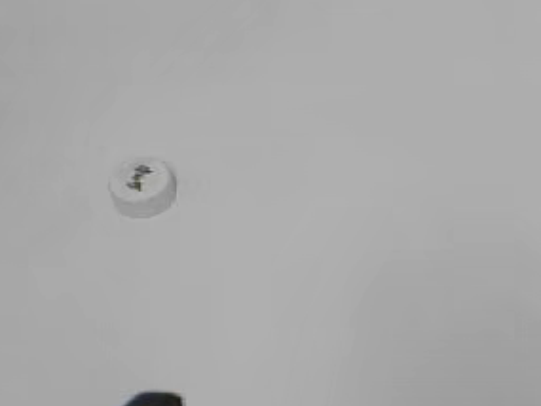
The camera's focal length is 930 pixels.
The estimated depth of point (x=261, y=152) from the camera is 19.3 inches.
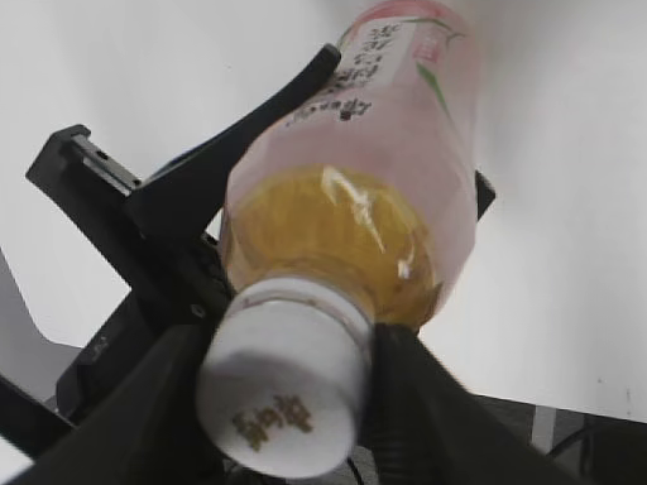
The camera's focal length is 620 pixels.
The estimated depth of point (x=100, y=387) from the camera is 9.1 inches.
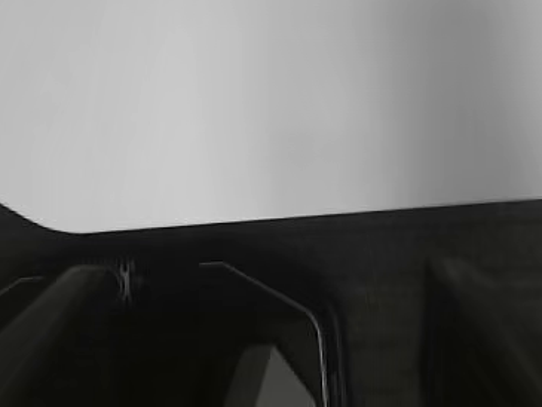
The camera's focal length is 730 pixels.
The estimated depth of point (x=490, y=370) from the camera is 3.5 inches.
